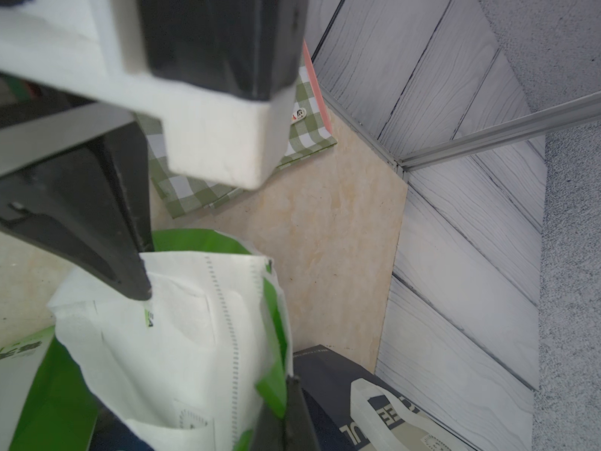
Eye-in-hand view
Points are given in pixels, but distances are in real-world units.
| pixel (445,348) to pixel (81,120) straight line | 22.8 in |
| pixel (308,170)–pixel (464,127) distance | 13.3 in |
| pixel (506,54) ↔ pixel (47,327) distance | 26.3 in |
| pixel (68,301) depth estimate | 5.5 in |
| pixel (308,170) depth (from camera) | 17.7 in |
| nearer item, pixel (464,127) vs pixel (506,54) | pixel (506,54) |
